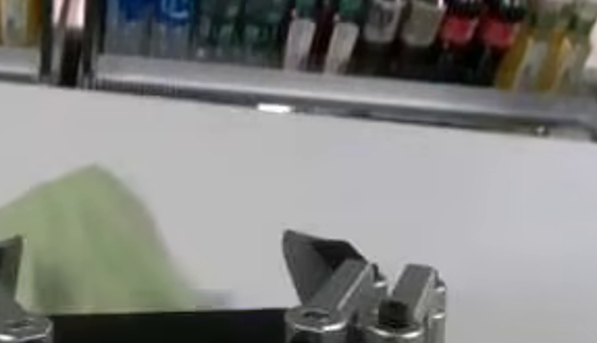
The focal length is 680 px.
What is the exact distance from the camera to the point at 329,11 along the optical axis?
3.850 ft

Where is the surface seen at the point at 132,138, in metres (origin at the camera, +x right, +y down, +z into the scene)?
(-0.069, -0.014, 0.274)

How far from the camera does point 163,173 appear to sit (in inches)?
10.33

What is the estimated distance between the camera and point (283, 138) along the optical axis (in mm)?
302

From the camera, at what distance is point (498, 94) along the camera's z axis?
1.23 m

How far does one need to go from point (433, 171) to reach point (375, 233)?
2.20 inches

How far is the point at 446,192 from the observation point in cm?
30.0

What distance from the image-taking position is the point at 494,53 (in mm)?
1260

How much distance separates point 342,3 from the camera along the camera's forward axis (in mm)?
1154

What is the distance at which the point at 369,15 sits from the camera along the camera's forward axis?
1.17 meters

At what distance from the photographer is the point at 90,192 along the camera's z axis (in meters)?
0.24

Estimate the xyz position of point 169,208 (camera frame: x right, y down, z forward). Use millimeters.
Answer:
(-48, 14, 247)

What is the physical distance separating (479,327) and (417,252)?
0.113 ft

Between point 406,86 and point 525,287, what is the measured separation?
0.94m

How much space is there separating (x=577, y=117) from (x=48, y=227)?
3.939ft

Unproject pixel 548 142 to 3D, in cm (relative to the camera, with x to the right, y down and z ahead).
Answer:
(11.6, -1.5, 35.1)
